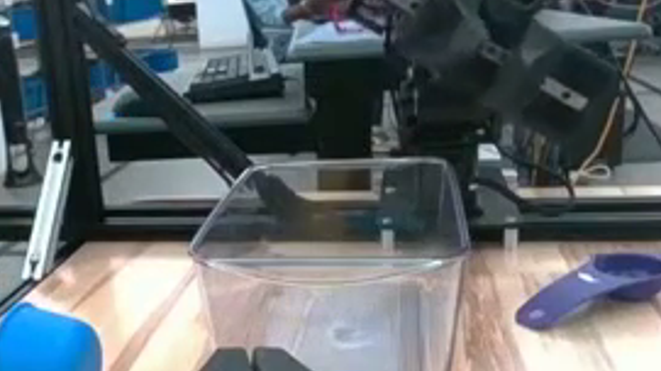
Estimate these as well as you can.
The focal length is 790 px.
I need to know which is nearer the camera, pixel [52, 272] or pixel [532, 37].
pixel [532, 37]
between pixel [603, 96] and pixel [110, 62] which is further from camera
pixel [110, 62]
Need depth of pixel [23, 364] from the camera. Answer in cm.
40.0 centimetres
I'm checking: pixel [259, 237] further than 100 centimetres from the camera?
no
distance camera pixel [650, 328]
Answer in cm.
58.0 centimetres
